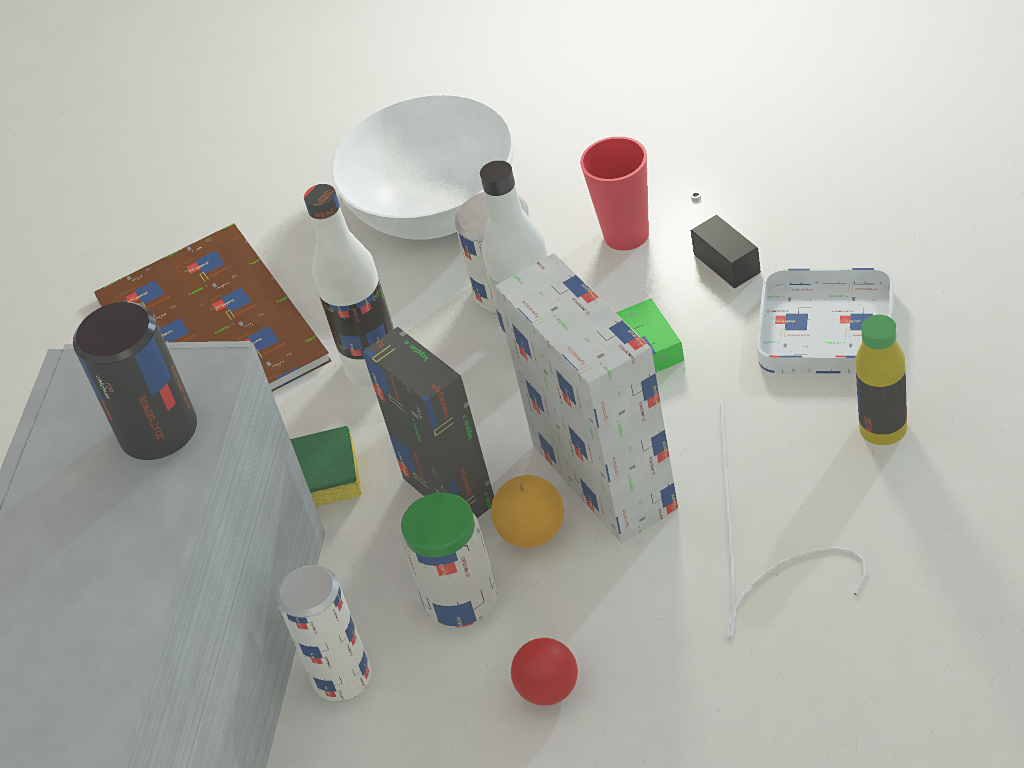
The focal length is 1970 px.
In this image, the depth of the spot at pixel (470, 579) is roughly 1.69 m.
The estimated depth of the bottle at (881, 382) from the camera is 1.74 m.
A straight line from the bottle at (881, 382) to the jar at (448, 560) would be 0.42 m long.
